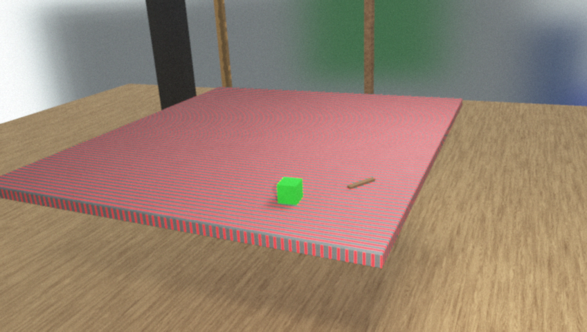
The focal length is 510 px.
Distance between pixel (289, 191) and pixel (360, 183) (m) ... 0.184 metres
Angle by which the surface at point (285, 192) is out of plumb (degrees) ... 0 degrees
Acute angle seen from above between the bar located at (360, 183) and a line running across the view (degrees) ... 34 degrees
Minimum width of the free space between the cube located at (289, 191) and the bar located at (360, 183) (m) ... 0.109 metres
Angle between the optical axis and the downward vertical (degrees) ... 69 degrees
